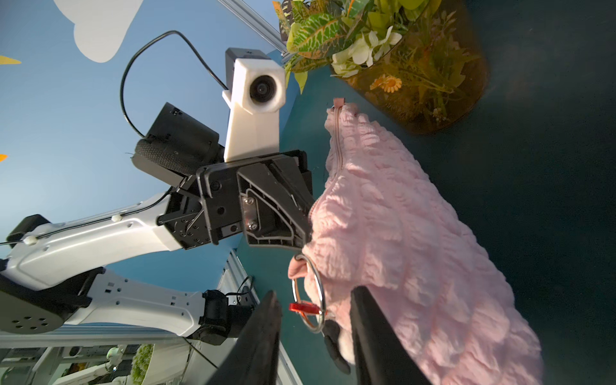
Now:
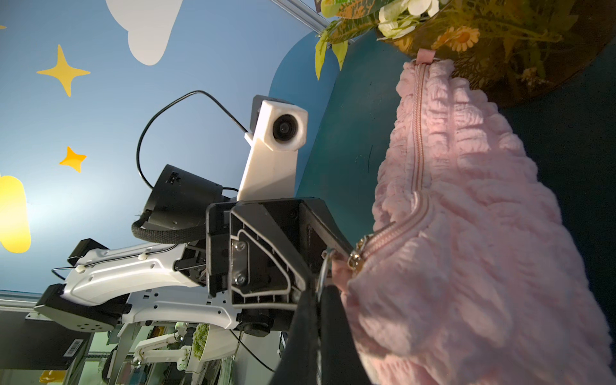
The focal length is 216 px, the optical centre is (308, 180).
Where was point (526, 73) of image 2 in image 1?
[435, 112]
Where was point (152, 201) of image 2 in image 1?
moved
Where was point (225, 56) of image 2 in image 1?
[186, 62]
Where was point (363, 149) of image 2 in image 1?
[320, 161]
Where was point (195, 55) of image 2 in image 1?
[154, 58]
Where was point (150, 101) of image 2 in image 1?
[97, 100]
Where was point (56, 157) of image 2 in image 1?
out of view
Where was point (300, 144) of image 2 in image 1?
moved
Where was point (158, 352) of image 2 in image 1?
out of view
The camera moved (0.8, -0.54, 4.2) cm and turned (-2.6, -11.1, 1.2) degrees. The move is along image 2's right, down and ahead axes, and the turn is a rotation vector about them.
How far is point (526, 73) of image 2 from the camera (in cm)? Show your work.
Match in image 1: (435, 112)
Lens distortion: small, but non-square pixels can throw off triangulation
Depth: about 22.6 cm
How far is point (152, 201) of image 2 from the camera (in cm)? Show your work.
Match in image 1: it moved, so can't triangulate
Depth: about 22.5 cm
